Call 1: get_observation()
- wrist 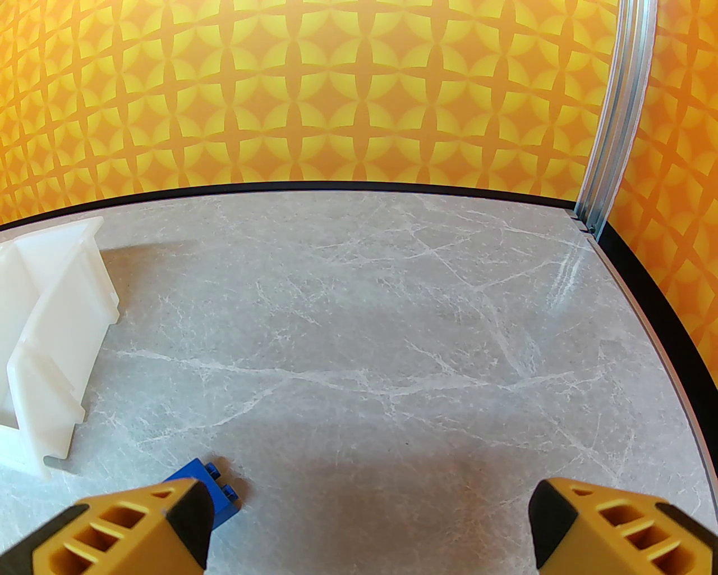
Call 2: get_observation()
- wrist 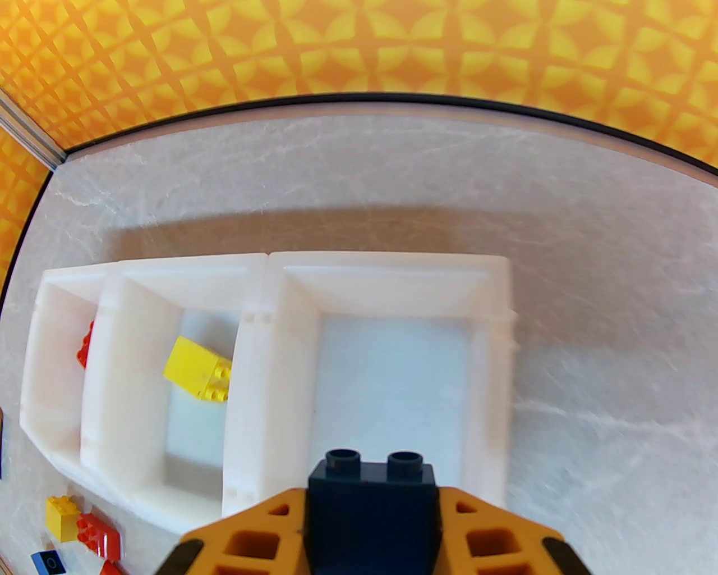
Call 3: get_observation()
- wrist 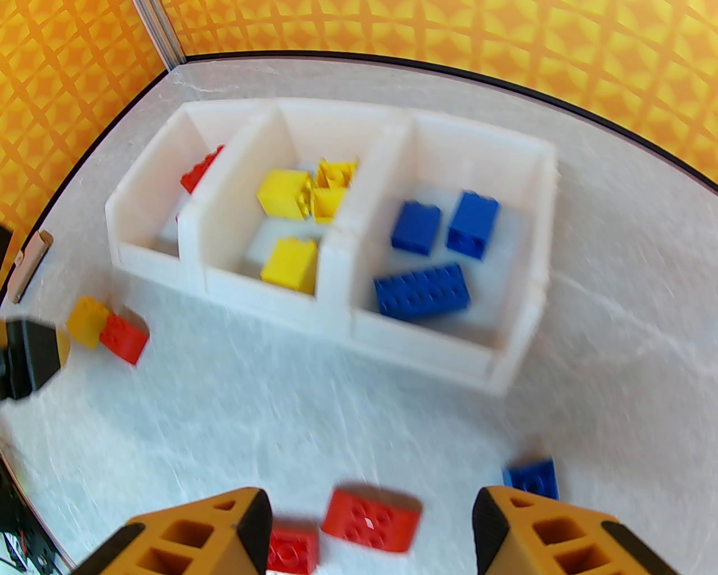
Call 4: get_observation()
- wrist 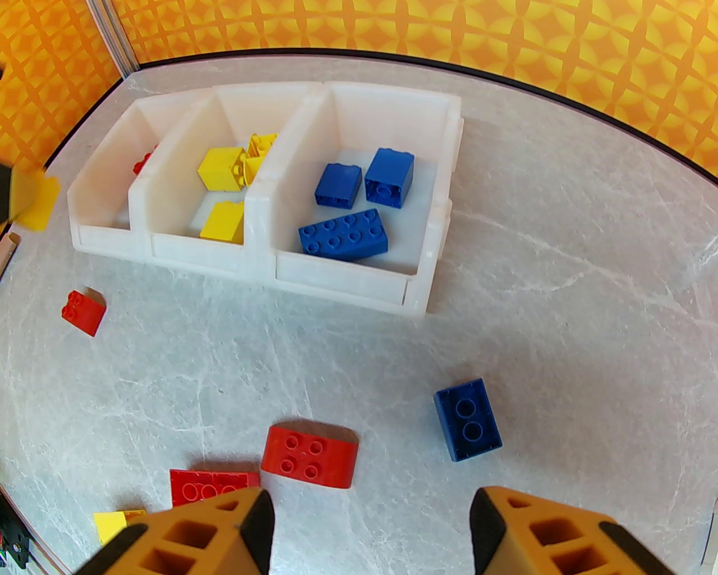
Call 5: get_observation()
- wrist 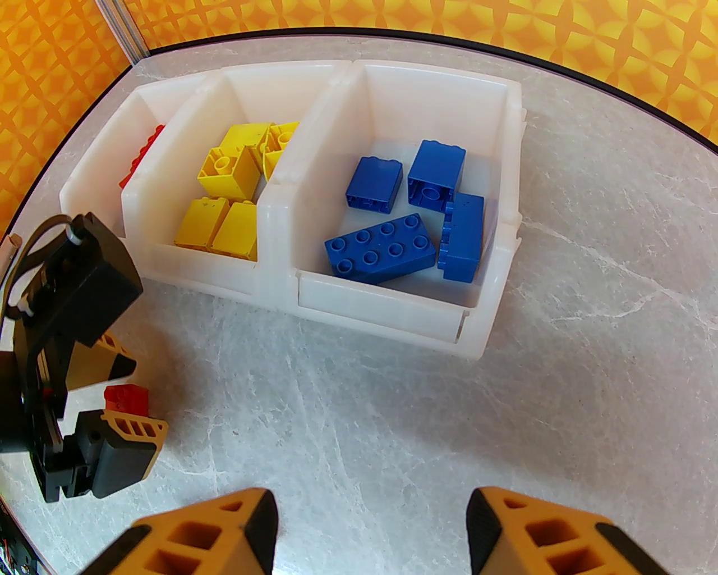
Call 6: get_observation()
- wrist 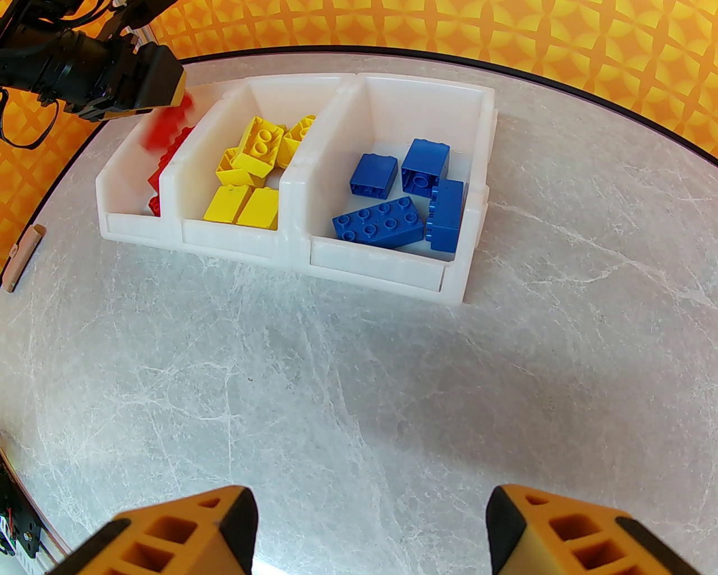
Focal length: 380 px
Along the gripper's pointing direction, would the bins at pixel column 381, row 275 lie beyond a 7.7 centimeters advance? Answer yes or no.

Yes

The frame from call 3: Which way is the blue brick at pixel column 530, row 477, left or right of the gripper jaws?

Right

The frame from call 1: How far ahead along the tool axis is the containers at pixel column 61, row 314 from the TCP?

9.4 centimeters

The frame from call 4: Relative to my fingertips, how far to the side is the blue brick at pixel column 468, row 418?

6.4 centimeters right

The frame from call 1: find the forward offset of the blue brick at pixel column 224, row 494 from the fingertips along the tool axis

4.0 centimeters

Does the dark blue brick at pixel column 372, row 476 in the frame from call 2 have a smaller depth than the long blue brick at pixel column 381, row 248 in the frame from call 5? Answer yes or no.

Yes

